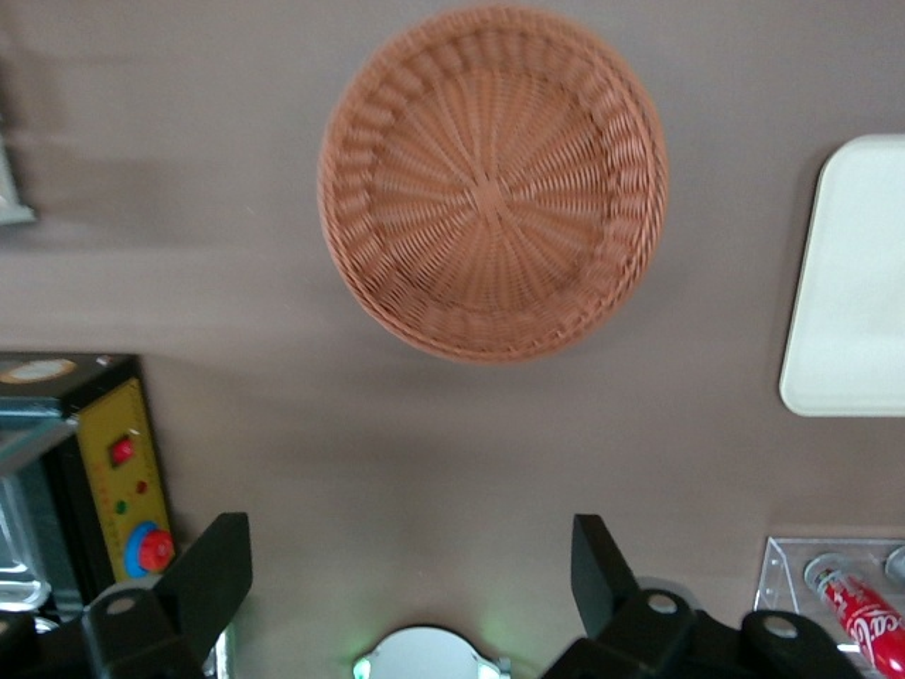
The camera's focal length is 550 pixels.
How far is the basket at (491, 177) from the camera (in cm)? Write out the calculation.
True size: about 29.1 cm
Edge pixels: (318, 185), (666, 185)
Size in the image = 666 - 318 = 348 px
Distance from the camera = focal length * true size / size in the image = 550 * 29.1 / 348 = 46.0 cm
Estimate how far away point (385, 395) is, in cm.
58.7
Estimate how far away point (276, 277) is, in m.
0.55
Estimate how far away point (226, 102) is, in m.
0.50
